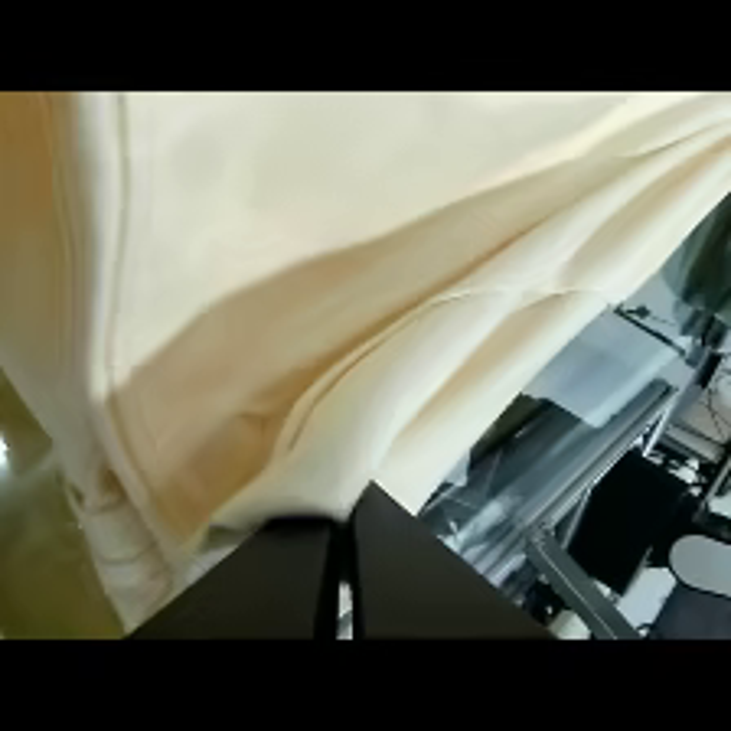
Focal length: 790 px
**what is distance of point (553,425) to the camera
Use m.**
Around 0.658m

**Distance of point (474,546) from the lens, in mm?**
Around 622mm

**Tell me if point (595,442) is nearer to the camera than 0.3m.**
No

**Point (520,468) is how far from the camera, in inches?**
Around 24.3in

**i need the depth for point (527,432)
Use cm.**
Around 63.0cm

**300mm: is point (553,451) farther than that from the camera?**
Yes

